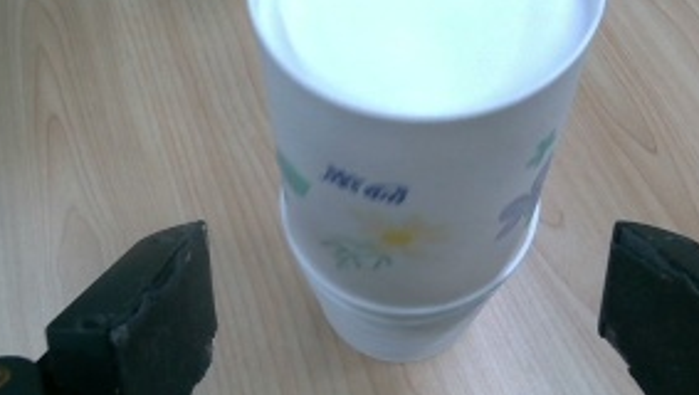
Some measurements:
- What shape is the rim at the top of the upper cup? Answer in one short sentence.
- The rim is round.
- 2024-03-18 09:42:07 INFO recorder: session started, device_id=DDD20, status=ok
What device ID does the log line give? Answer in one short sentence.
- The device ID is DDD20.
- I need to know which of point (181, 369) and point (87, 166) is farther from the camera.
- Point (87, 166)
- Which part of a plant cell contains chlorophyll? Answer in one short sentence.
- Chlorophyll is found in the chloroplasts.
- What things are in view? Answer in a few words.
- Stacked paper cups, a wooden surface, black gripper fingers
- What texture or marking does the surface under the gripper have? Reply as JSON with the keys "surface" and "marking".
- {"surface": "light brown wood", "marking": "wood grain"}
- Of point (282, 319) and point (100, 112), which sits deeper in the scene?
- Point (100, 112)
